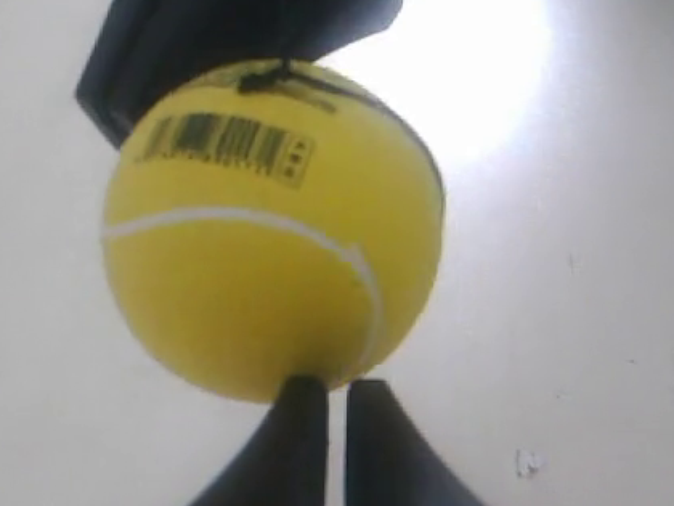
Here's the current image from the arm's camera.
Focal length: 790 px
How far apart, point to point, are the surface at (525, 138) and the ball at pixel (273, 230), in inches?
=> 13 in
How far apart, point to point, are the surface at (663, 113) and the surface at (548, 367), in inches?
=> 9 in
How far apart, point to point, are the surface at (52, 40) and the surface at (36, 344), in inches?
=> 10 in
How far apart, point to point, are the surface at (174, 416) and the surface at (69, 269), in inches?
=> 4 in
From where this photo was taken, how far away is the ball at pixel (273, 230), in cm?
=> 12 cm
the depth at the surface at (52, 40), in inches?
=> 19 in
